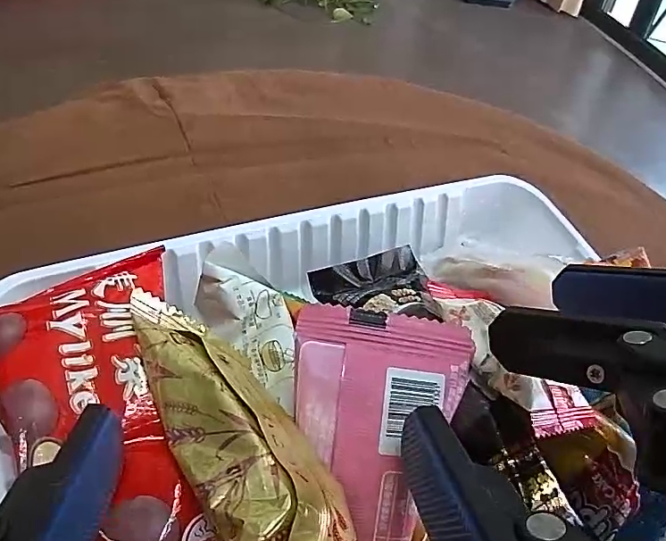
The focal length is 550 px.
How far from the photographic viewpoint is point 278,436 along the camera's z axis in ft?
0.40

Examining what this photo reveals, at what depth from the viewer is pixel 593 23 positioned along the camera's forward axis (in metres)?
2.23

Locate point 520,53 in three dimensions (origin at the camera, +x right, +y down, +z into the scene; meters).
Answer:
(0.664, -0.738, 1.722)

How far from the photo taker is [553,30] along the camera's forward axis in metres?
2.00

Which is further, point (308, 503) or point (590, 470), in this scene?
point (590, 470)

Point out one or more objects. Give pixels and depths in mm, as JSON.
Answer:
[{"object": "red bag", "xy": [139, 480], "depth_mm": 109}, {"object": "pink packet", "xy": [367, 418], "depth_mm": 132}]

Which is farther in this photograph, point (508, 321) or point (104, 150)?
point (104, 150)

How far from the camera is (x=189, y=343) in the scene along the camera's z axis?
0.13m

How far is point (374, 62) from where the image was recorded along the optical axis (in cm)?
141.9

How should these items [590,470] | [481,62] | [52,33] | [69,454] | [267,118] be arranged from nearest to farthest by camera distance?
1. [69,454]
2. [590,470]
3. [267,118]
4. [52,33]
5. [481,62]

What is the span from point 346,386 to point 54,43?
1440 millimetres

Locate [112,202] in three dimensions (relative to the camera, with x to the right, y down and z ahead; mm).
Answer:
(-105, -33, 248)

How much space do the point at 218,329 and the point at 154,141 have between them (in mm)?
144

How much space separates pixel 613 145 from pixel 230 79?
1465 mm

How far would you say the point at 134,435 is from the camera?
0.12 metres

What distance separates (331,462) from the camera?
0.426ft

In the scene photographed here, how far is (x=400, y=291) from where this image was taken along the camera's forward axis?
7.58 inches

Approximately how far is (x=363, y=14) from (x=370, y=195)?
1.52m
